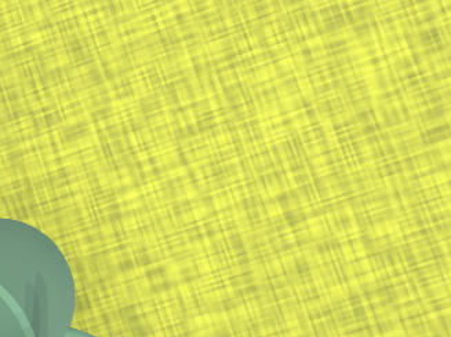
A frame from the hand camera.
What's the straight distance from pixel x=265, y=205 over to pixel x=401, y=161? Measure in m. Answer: Approximately 0.066 m.
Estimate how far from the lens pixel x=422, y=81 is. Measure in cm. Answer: Around 27.8 cm.
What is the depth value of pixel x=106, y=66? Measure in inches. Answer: The depth is 10.0 in.
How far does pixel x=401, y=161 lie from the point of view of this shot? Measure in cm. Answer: 27.9 cm from the camera.
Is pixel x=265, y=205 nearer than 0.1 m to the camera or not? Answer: No
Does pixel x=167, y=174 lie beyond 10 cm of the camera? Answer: Yes
